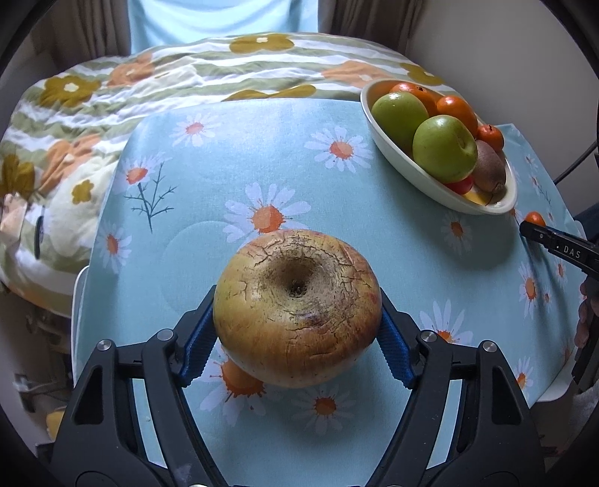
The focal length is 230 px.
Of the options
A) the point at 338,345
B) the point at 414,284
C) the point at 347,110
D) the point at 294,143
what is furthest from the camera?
the point at 347,110

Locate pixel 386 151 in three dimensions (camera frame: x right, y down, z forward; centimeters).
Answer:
(7.1, -6.2, 17.0)

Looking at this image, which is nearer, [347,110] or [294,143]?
[294,143]

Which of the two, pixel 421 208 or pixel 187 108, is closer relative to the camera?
pixel 421 208

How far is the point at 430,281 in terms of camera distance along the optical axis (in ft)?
0.477

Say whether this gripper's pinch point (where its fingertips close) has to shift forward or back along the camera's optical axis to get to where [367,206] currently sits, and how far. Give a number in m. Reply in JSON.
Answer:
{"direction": "forward", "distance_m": 0.040}

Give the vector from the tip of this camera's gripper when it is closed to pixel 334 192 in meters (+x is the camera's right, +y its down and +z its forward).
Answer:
(0.028, -0.063, 0.043)

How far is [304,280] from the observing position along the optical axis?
0.277 ft

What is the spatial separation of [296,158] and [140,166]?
0.145 m

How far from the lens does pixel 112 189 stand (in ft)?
0.463

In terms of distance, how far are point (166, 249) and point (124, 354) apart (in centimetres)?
9.3

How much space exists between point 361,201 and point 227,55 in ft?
2.772

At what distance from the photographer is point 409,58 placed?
39.58 inches

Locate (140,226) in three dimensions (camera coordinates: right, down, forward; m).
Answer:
(-0.120, -0.002, 0.146)

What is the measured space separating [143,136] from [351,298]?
0.801ft

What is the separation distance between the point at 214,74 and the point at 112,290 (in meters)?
0.734

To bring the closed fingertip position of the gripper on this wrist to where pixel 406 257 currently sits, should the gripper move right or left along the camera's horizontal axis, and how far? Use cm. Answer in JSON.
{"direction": "right", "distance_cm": 7.8}

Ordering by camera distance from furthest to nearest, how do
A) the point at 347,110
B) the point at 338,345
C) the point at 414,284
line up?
the point at 347,110 → the point at 414,284 → the point at 338,345

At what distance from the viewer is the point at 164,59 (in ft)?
2.026

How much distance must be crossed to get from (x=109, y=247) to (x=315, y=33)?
3.938 feet

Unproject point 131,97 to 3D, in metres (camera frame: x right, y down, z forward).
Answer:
(-0.573, -0.451, 0.537)

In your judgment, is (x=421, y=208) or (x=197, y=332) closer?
(x=197, y=332)

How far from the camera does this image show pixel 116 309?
0.114 metres

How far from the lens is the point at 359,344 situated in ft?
0.238

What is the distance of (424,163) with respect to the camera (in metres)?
0.143

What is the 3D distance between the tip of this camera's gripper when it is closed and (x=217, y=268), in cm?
5.3

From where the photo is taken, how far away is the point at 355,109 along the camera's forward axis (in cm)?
23.3
